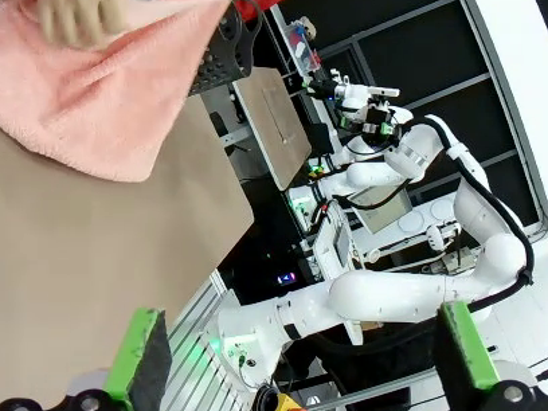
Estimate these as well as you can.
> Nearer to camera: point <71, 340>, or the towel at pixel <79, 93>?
point <71, 340>
